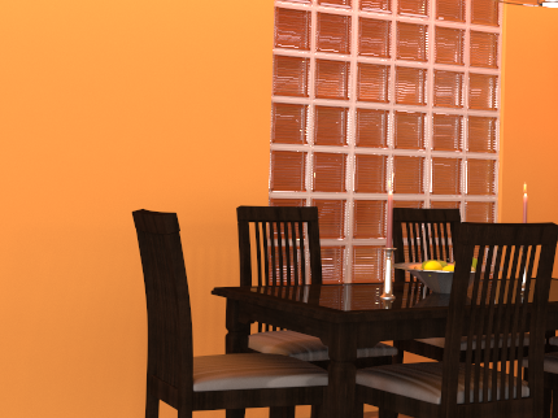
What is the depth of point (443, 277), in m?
3.272
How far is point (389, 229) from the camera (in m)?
3.078
